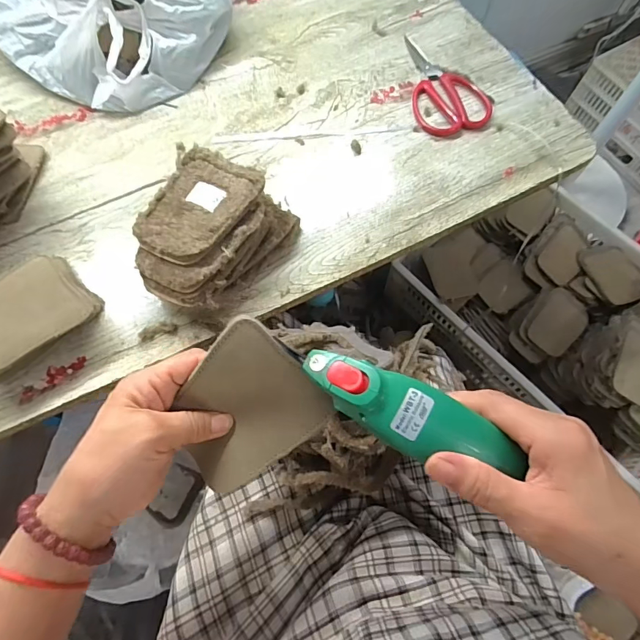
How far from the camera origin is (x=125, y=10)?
1.701 feet

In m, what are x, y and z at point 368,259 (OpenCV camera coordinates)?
(0.054, -0.068, 0.474)

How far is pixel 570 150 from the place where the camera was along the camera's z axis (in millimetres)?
541

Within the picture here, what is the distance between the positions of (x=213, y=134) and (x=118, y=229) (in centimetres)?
17.4

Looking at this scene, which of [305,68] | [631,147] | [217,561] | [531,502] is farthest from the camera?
[631,147]

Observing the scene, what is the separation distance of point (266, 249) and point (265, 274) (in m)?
0.028

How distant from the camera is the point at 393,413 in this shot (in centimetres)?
22.9

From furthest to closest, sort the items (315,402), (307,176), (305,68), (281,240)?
(305,68)
(307,176)
(281,240)
(315,402)

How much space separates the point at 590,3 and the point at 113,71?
5.057 ft

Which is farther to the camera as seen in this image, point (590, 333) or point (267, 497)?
point (590, 333)

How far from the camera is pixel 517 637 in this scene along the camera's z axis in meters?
0.249

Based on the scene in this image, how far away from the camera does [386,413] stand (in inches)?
9.06

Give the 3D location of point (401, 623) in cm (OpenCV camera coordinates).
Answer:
(5.5, 20.4, 28.5)

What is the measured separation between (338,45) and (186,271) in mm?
447

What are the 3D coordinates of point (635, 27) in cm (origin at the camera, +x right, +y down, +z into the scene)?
(88.4, -82.0, 118.8)

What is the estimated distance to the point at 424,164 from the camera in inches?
21.00

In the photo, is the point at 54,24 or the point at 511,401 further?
the point at 54,24

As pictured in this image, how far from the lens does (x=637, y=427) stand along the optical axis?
29.69 inches

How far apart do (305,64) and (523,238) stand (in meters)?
0.596

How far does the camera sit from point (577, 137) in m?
0.550

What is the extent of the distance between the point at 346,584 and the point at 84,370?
0.312 meters

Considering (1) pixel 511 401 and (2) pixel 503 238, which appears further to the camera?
(2) pixel 503 238

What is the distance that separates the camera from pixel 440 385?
510mm
